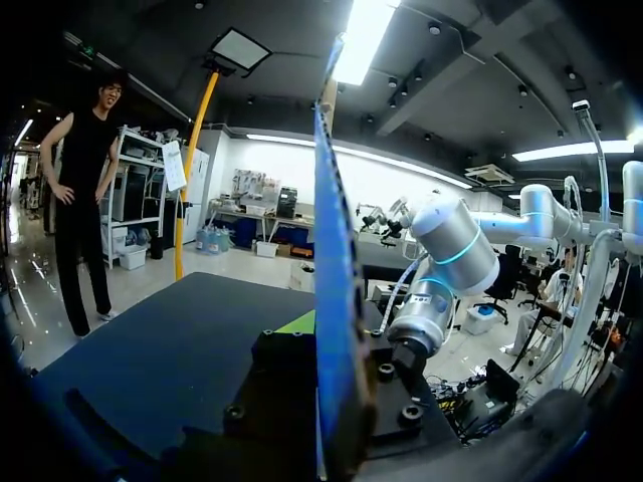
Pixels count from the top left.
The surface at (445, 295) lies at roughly 0.317 meters from the camera.
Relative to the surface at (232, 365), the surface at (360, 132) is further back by 4.010 meters.
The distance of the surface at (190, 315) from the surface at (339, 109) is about 4.679 meters.
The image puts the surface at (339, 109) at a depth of 4.013 meters.
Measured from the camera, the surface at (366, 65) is 1.452 meters away.
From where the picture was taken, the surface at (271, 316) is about 0.513 meters away.
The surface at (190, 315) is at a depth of 0.413 meters.
